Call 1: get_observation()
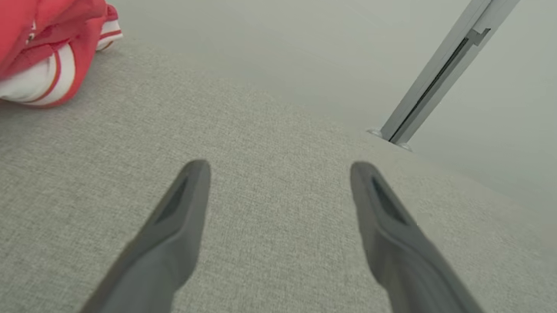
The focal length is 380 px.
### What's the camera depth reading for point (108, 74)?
Roughly 32.3 centimeters from the viewpoint.

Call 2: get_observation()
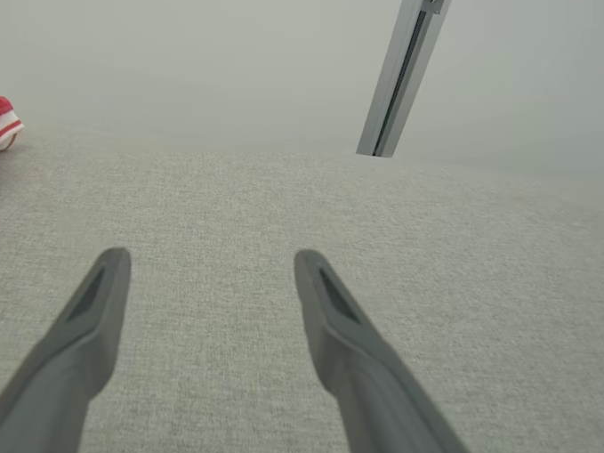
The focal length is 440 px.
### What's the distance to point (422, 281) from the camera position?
27.1 centimeters or so.

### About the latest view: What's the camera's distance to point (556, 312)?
About 27.3 centimeters from the camera.

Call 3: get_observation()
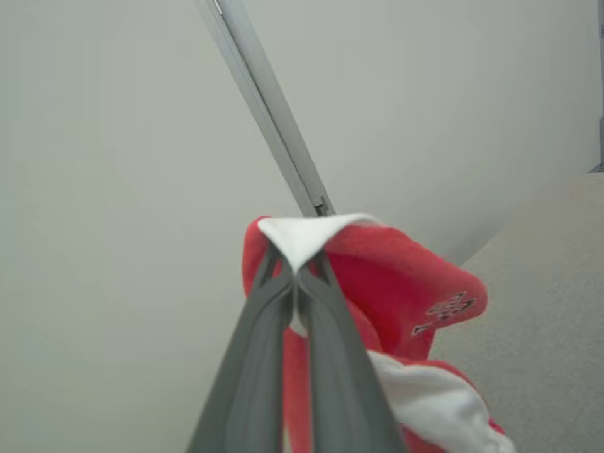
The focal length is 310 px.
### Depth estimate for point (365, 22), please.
About 54.2 centimeters from the camera.

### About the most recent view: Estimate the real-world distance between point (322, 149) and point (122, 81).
Best guess: 35.0 centimeters.

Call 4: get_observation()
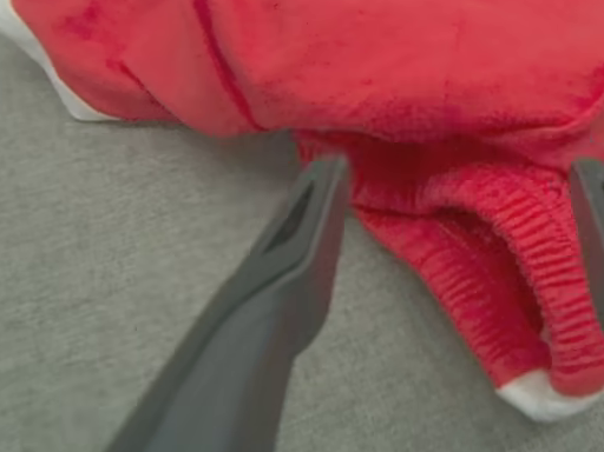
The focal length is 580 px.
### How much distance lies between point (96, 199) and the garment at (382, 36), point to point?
Best guess: 10.5 centimeters.

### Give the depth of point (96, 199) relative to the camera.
It's roughly 19.9 centimeters from the lens.

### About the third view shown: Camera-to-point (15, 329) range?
Its depth is about 51.1 centimeters.

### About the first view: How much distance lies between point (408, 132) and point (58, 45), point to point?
I get 65.0 centimeters.

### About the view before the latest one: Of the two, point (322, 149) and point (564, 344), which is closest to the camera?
That would be point (564, 344).

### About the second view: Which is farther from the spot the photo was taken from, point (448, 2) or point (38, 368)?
Point (448, 2) is farther.

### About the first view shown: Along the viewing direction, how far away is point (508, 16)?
Roughly 60.9 centimeters from the viewpoint.

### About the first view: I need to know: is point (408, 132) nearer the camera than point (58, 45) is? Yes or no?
no

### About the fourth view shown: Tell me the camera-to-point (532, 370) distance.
Close to 13.2 centimeters.

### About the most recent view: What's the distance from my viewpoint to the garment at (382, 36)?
That's 14.0 centimeters.

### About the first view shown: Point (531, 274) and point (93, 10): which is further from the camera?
Point (531, 274) is further.

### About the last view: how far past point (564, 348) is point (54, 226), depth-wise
Around 7.8 centimeters, I think.

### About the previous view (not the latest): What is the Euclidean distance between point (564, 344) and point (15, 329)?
80.8 centimeters or so.

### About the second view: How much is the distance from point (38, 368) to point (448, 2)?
They're about 72.1 centimeters apart.

